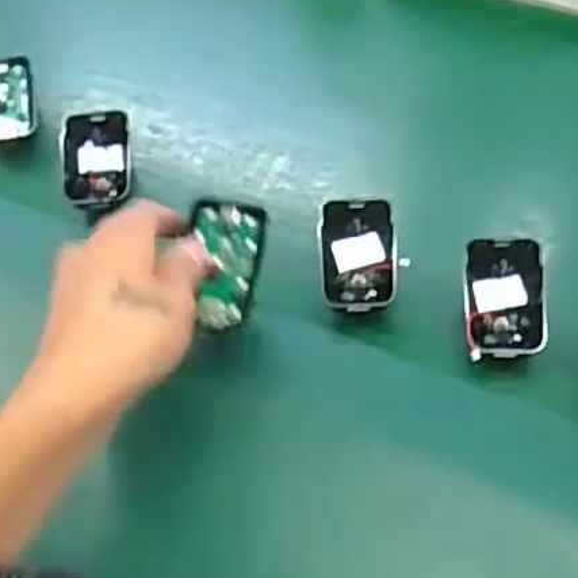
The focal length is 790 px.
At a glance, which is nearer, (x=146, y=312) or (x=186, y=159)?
(x=146, y=312)

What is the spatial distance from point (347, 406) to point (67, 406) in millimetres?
171

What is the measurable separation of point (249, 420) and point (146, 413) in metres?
0.055

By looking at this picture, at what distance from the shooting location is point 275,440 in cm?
43.4

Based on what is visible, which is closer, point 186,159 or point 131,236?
point 131,236

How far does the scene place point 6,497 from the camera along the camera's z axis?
1.002 ft

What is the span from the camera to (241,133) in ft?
1.981

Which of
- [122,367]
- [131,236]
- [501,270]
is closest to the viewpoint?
[122,367]

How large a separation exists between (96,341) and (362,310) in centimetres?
17.1

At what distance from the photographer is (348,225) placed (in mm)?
476

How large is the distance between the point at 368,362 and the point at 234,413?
8.1cm

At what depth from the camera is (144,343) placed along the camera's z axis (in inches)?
13.76

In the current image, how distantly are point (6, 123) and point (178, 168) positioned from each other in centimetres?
12.6

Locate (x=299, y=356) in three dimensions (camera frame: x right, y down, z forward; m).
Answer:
(0.007, 0.040, 0.452)

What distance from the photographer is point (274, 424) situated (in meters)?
0.436

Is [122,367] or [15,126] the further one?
[15,126]

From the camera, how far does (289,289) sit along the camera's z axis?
0.505 m

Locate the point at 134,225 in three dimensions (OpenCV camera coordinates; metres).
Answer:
(-0.075, -0.030, 0.410)

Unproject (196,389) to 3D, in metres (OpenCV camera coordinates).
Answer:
(-0.049, 0.056, 0.436)

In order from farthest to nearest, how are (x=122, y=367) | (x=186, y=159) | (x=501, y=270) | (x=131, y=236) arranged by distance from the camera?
(x=186, y=159), (x=501, y=270), (x=131, y=236), (x=122, y=367)

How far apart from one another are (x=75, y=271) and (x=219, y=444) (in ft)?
0.402

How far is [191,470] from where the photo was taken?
0.421 meters

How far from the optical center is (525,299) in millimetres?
442
